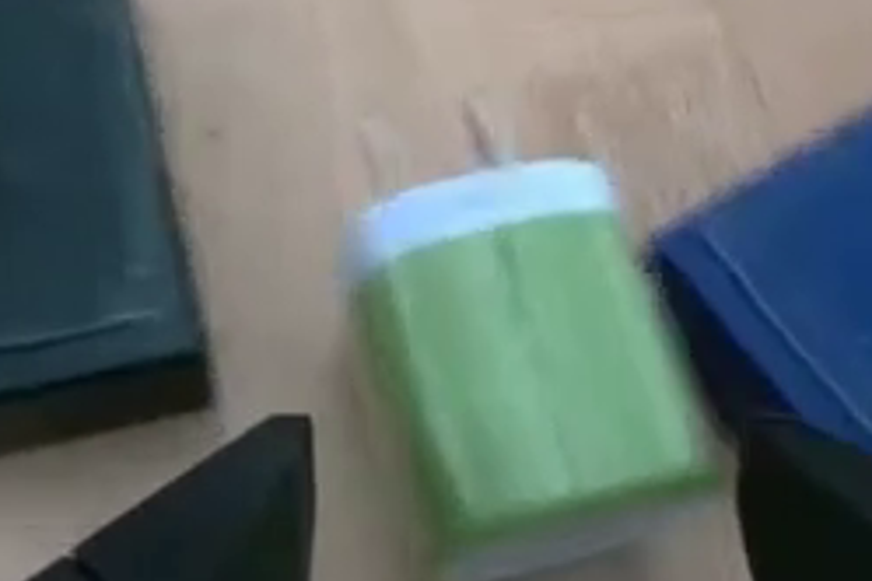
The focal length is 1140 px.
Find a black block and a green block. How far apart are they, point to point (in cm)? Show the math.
Black block: pixel (33, 327), depth ≈ 11.4 cm
Green block: pixel (523, 348), depth ≈ 10.6 cm
Offset in the image plane ≈ 4.9 cm
Depth offset = 11.4 − 10.6 = 0.8 cm
Total distance = √(offset in the image plane² + depth offset²) = √(4.9² + 0.8²) = 5.0 cm
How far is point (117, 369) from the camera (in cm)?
11.4
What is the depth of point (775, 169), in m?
0.129
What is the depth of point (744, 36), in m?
0.160
